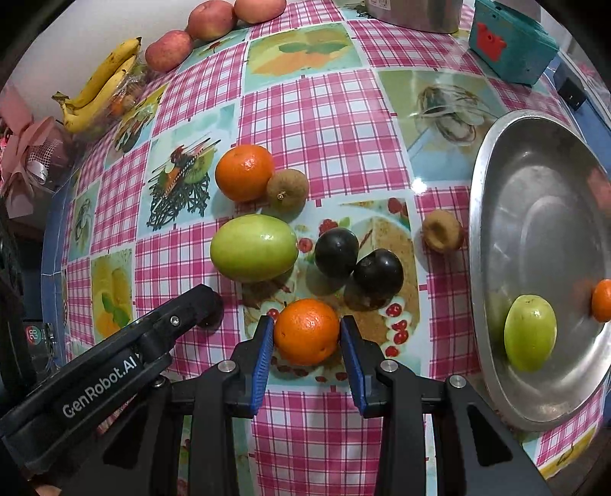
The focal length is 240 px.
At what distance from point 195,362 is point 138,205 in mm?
169

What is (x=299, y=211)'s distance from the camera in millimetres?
151

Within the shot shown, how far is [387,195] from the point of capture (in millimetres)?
137

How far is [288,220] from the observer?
0.152 m

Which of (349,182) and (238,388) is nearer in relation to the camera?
(238,388)

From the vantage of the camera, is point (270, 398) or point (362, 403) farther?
point (270, 398)

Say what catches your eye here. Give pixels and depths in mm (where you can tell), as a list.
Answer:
- teal box (510, 45)
- green apple (529, 333)
- small orange (603, 300)
- kiwi (286, 189): 129 mm
- metal bowl (477, 213): 93 mm
- brown fruit (443, 237): 108 mm

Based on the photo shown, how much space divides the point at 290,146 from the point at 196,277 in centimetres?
12.2

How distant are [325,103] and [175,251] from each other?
0.172 metres

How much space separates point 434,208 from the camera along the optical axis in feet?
0.423

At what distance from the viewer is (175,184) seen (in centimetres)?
18.4

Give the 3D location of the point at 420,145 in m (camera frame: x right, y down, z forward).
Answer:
(0.081, -0.082, 0.134)

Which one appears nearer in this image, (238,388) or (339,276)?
(238,388)

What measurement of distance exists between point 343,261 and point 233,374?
0.077 m

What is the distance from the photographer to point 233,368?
7.4 cm

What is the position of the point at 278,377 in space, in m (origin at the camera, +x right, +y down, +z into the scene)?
(-0.017, 0.077, 0.142)

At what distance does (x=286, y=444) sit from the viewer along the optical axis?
0.430ft

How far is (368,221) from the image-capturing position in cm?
13.9
